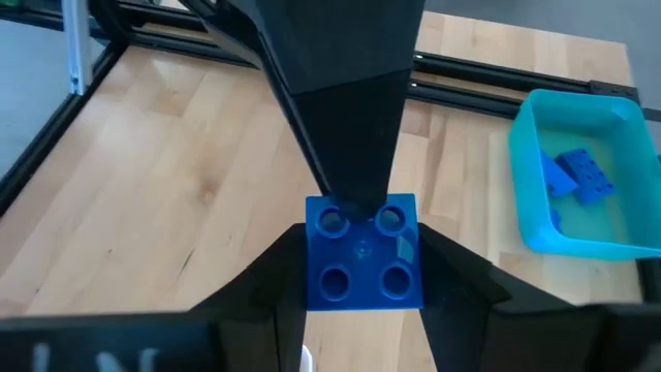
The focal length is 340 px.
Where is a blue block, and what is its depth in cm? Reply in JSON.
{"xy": [574, 160], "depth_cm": 40.0}
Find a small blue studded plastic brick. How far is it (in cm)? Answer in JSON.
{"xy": [561, 185], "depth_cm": 38.2}
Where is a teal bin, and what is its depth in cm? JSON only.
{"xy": [565, 122], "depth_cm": 42.6}
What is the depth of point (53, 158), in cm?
42.6
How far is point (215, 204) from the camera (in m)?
0.40
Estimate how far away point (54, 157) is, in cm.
42.6
